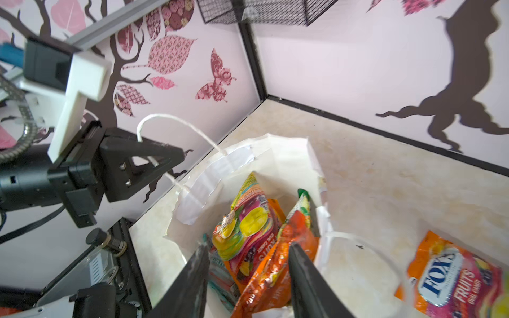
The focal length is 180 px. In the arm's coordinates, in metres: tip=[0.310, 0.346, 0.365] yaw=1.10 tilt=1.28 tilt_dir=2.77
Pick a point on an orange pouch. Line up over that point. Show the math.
Orange pouch: pixel (460, 286)
Spot straight below the gripper: (287, 300)
Offset right in the picture ≈ 0.238 m
Offset up in the picture ≈ 0.033 m
Picture right, in the arm's axes = (cos(yaw), sin(yaw)) = (cos(1.10), sin(1.10)) = (0.454, 0.891)
Picture up, in the arm's axes = (-sin(yaw), cos(yaw)) = (-0.891, 0.454)
Move = offset right · picture right + offset up · picture up = 0.238 · (0.454, 0.891) + 0.033 · (-0.891, 0.454) = (0.079, 0.227) m
Target = tip + move = (0.310, 0.346) + (0.079, 0.227) = (0.389, 0.573) m
Distance to move = √(0.079² + 0.227²) = 0.240 m
Lined up before the move (within 0.02 m)? 0.240 ≥ 0.02, so no
